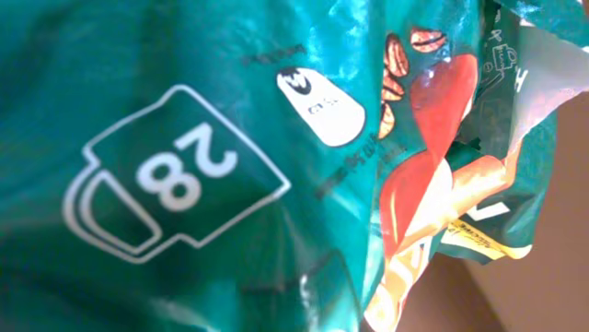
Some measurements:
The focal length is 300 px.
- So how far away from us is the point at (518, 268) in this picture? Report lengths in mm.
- Its depth is about 484 millimeters.
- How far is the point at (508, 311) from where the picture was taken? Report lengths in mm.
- It's about 517 millimeters away.
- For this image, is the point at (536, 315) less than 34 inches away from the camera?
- Yes
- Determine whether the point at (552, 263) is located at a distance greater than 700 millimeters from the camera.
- No
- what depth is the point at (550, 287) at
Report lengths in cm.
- 45.0 centimeters from the camera.
